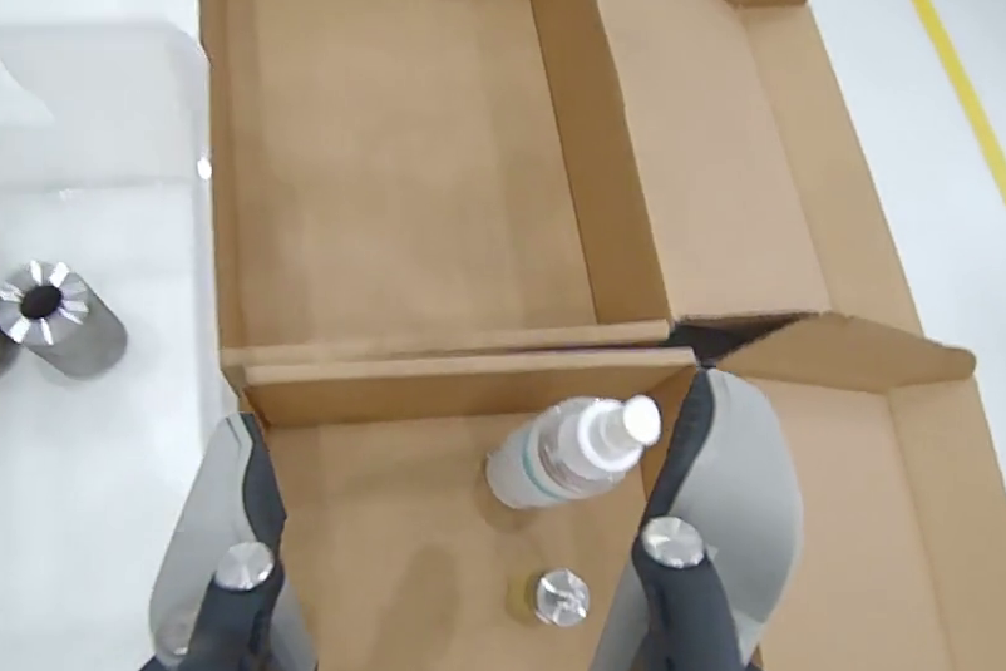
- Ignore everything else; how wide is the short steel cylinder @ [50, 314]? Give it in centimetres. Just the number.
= 3.7
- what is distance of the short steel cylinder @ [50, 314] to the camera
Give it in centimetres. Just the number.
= 26.6
